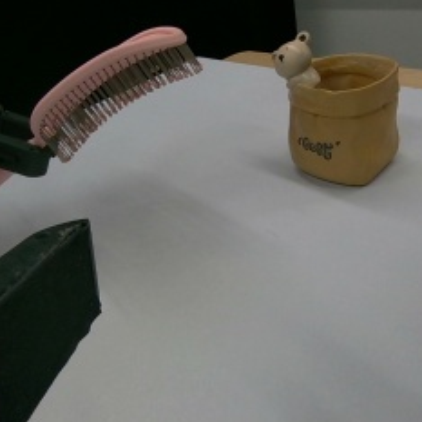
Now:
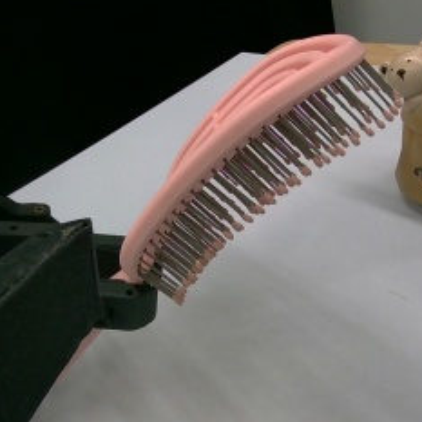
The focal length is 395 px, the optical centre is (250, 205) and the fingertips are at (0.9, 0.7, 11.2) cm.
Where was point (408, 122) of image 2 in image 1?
[292, 100]
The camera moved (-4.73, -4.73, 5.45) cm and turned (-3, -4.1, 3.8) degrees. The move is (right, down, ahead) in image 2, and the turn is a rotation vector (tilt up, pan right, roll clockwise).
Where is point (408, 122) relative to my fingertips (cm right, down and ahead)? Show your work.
Match in image 1: (292, 100)
Lens distortion: small
Without the rotation = (292, 100) rotated by (3, 4.1, -3.8) degrees = (314, 73)
Parallax in x = 314 - 408 = -94 px
Pixels from centre = 314 - 250 = 64 px
Depth = (focal length * move right - pixels from centre * move ahead) / parallax = (395 * (-4.73) - 64 * 5.45) / (-94) = (-1868.35 - 348.8) / (-94) = -2217.15 / (-94) = 23.6 cm
Right of the camera = (x - centre x) * depth / focal length = (408 - 250) * 23.6 / 395 = 9.4 cm
Down from the camera = (y - centre y) * depth / focal length = (122 - 205) * 23.6 / 395 = -5.0 cm
Offset = (right, down, depth) - fingertips = (9.4, -5.0, 23.6) - (0.9, 0.7, 11.2) = (8.5, -5.7, 12.4) cm
Between the fingers? no
